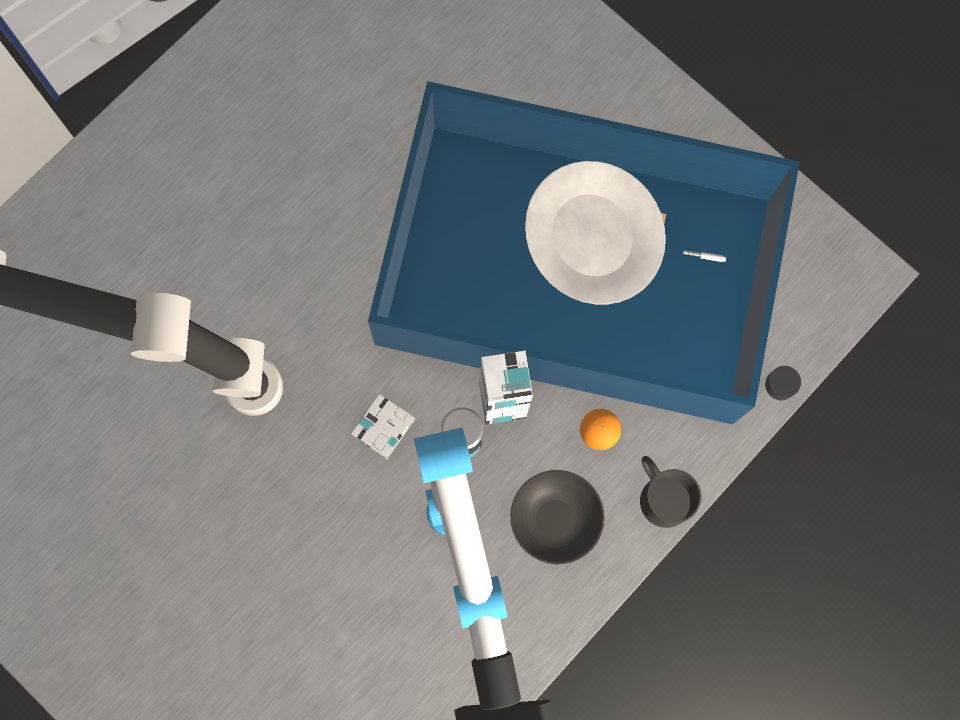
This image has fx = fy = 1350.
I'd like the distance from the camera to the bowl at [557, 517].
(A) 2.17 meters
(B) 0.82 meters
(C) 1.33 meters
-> (A)
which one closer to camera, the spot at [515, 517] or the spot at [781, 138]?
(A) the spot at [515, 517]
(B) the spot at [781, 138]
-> (A)
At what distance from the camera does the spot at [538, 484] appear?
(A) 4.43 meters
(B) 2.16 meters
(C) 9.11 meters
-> (B)
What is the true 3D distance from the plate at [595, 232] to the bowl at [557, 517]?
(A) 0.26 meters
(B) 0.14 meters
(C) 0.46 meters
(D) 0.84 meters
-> (C)
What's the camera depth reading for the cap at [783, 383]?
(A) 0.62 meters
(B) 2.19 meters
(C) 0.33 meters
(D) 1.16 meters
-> (B)
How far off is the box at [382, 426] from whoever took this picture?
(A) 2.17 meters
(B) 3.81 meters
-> (A)
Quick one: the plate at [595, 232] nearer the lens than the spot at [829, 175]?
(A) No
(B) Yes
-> (B)
